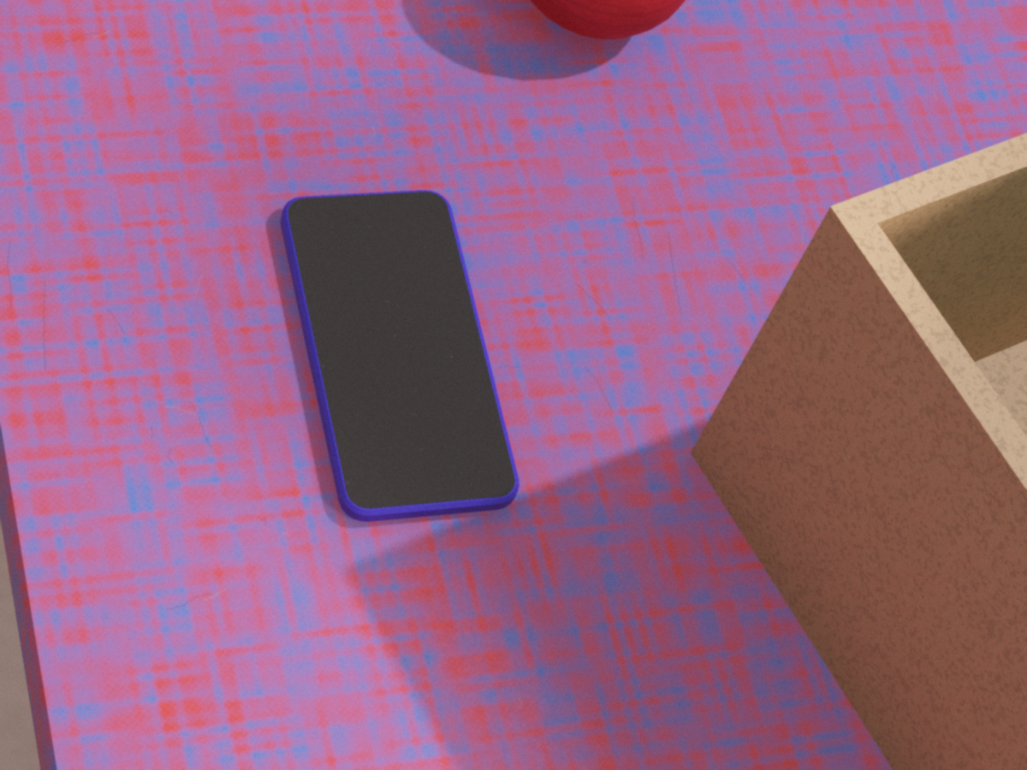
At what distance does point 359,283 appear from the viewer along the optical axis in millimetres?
1012

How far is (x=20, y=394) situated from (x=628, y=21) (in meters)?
0.302

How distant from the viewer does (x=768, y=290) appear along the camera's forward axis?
1.065m

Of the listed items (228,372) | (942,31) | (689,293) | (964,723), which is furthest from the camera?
(942,31)

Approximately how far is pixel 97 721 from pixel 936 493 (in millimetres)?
301

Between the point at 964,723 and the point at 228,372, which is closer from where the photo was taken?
the point at 964,723

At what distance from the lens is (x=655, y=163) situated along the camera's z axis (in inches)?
42.78

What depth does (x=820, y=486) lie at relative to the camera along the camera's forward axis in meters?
0.940

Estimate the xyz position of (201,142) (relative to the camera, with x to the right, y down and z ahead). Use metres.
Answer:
(-0.126, -0.098, 1.040)

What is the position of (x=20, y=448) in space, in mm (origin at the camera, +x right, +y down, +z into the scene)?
(-181, 23, 950)

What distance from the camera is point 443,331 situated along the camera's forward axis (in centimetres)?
100.9

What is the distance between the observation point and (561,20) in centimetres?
108.4

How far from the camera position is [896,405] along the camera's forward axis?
88.0 centimetres

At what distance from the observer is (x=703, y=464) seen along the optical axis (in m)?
1.010

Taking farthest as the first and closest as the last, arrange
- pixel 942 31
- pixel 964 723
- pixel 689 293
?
pixel 942 31 → pixel 689 293 → pixel 964 723

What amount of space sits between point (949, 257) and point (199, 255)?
0.952ft

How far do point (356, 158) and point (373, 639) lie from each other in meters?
0.216

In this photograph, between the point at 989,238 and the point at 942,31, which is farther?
the point at 942,31

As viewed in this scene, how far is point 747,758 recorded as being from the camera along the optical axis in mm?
951

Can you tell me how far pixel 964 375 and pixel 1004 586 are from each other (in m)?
0.073

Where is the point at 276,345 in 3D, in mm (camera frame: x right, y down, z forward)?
(-92, -15, 998)

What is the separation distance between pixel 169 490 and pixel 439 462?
102mm

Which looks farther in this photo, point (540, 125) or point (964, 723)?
point (540, 125)
